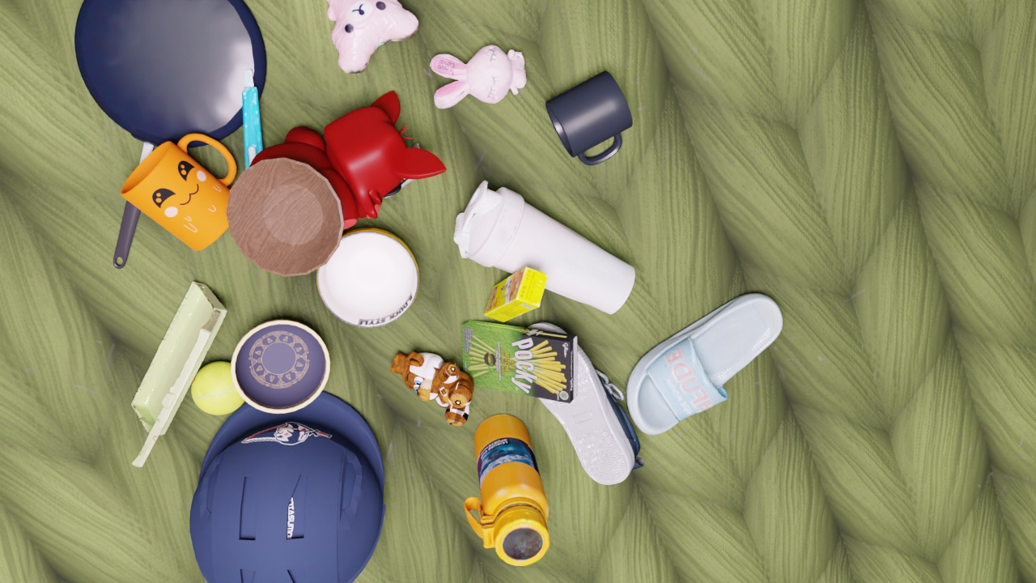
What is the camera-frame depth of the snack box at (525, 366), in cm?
92.7
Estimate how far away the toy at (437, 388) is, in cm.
93.8
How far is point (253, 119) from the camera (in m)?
0.829
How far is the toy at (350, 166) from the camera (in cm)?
81.4
